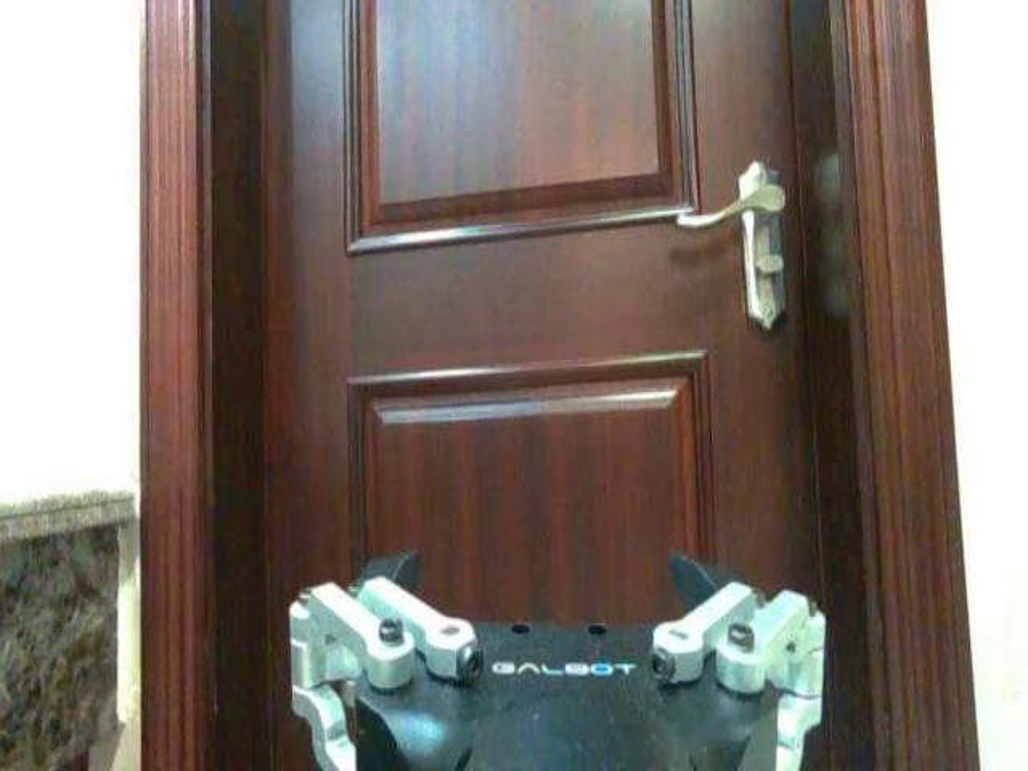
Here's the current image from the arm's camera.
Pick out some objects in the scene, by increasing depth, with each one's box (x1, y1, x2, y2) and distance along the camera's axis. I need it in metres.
- silver door handle: [676, 161, 785, 329]; 0.584 m
- brown wooden door: [265, 0, 821, 768]; 0.653 m

